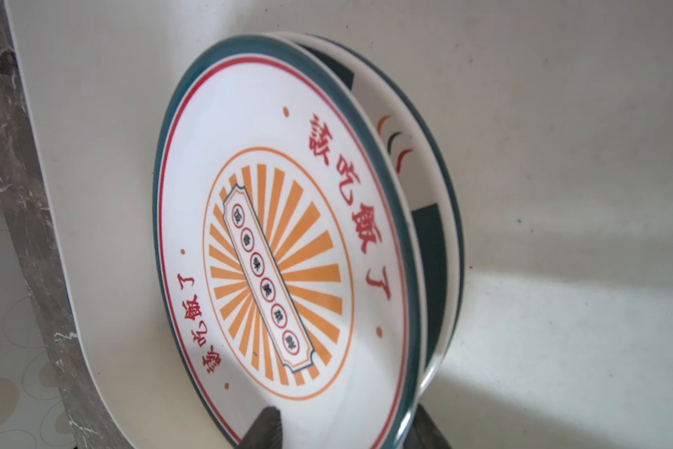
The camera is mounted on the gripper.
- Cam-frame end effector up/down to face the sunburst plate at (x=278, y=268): Up.
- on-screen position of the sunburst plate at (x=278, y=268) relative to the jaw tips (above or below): Above.
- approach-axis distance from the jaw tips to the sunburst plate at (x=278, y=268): 56mm.
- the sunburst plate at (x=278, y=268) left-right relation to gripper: Left.
